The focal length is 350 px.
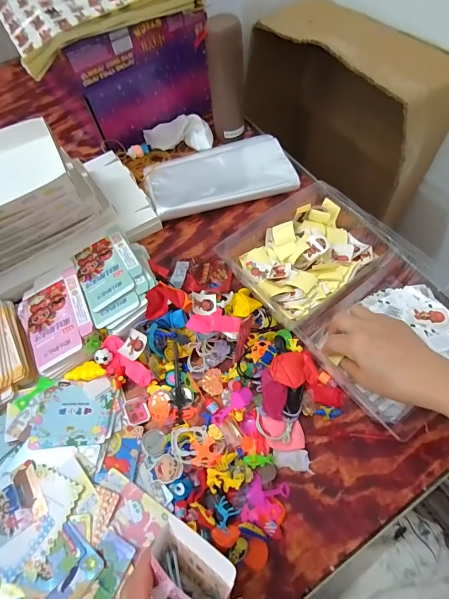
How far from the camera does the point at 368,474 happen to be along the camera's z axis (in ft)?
1.287

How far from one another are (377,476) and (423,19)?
92.0 centimetres

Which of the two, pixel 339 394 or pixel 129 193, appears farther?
pixel 129 193

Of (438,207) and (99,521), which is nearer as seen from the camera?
(99,521)

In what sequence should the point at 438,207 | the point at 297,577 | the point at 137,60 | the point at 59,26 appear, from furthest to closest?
1. the point at 438,207
2. the point at 137,60
3. the point at 59,26
4. the point at 297,577

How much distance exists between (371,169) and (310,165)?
19.1 cm

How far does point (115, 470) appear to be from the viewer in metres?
0.397

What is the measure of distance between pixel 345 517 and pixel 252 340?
0.719 ft

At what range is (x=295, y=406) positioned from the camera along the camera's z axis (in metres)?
0.420

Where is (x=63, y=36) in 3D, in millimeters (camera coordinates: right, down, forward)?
(-222, -363, 488)

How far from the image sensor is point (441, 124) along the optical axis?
691mm

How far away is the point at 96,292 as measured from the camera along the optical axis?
482 millimetres

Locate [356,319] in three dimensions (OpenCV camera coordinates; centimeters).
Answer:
(15.0, 2.2, 40.1)

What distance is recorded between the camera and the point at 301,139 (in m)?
1.028

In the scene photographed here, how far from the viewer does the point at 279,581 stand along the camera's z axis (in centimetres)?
35.4

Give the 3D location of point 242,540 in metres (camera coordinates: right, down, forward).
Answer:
(0.019, 0.247, 0.363)

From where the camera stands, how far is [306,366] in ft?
1.456

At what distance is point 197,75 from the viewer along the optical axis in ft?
2.169

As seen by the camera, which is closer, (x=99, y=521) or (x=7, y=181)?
(x=99, y=521)

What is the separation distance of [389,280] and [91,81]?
1.808 feet

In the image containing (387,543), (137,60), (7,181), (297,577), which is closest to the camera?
(297,577)

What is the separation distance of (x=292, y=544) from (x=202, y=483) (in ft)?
0.362

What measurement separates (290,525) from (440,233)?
0.787m
